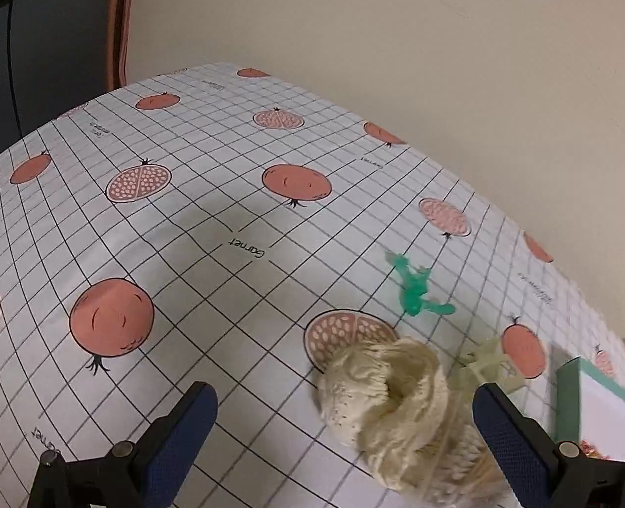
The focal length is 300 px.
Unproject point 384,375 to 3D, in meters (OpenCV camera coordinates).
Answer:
(0.041, 0.070, 0.161)

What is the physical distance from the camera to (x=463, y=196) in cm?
38.2

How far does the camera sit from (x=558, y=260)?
0.382 m

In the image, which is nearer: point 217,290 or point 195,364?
point 195,364

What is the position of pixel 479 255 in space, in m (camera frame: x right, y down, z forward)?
(0.189, -0.003, 0.308)

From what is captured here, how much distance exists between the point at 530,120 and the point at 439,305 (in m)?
0.344

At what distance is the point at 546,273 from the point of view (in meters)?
0.332

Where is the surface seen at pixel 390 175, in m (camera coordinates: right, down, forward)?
(0.096, -0.101, 0.365)

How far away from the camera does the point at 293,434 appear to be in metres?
0.158

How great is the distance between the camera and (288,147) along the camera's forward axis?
35.2cm

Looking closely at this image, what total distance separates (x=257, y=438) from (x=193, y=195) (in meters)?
0.214

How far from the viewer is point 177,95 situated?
0.406m

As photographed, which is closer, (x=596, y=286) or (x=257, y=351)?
(x=257, y=351)

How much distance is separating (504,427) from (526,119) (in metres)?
0.452

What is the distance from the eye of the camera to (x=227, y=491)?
12.7 cm

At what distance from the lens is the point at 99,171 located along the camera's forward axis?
26.7 cm

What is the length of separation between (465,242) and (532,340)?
13.5 cm

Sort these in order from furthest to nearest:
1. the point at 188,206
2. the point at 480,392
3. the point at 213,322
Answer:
the point at 188,206
the point at 213,322
the point at 480,392

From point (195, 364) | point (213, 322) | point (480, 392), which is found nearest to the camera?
point (480, 392)

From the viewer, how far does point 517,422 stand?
0.211 feet

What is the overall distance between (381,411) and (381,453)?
0.96 inches

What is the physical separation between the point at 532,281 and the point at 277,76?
0.579 meters
